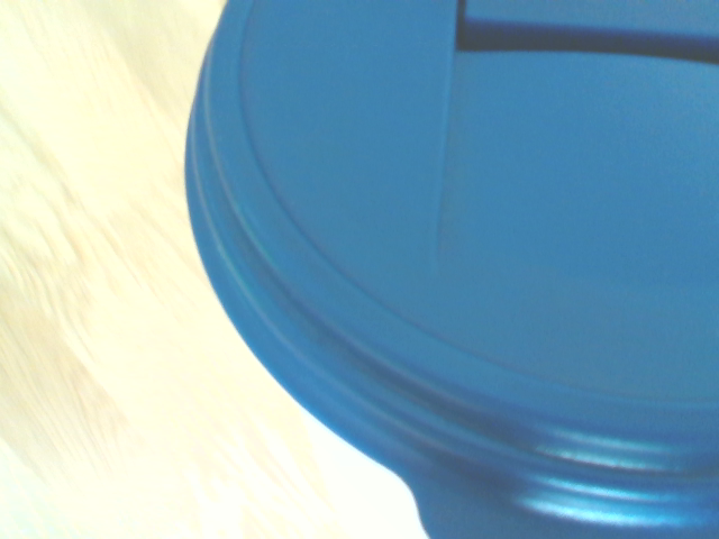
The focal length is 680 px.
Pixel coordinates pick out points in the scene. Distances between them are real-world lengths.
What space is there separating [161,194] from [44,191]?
0.049 meters

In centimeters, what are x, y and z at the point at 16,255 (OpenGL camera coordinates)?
(-15.1, 0.4, -30.2)

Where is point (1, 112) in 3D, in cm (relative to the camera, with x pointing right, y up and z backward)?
(-15.5, 6.5, -29.8)

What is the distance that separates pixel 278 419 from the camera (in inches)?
12.96

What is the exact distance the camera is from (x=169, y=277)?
31.3 centimetres

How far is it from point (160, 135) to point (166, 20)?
51 millimetres

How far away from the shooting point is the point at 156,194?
30.9cm

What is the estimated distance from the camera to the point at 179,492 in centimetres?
32.4

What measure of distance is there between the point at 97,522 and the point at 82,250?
126mm

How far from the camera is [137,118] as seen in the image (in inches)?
12.04

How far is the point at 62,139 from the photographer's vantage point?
302 mm

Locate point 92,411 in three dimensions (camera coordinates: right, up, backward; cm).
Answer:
(-12.2, -6.7, -31.3)

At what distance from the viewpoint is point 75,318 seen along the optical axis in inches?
12.11

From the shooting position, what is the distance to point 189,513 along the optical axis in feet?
1.067

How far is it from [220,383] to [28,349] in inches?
3.35

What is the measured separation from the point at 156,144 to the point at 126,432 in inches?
5.24

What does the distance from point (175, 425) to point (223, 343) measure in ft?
0.145

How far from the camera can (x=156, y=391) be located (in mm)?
317
